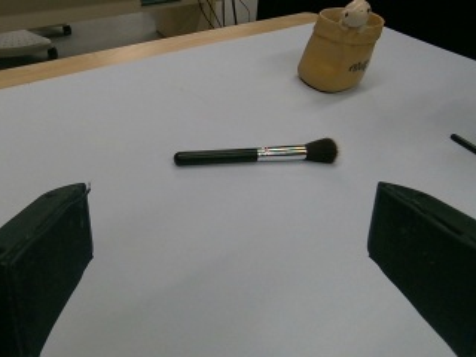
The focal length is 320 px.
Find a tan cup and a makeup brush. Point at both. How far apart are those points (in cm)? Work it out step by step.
Tan cup: pixel (339, 48), depth ≈ 35.8 cm
Makeup brush: pixel (320, 152), depth ≈ 29.0 cm
Offset across the image ≈ 13.1 cm
Depth offset = 35.8 − 29.0 = 6.8 cm
Distance = √(offset across the image² + depth offset²) = √(13.1² + 6.8²) = 14.8 cm
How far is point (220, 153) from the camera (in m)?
0.286
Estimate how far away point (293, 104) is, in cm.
37.1
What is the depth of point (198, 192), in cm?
26.3
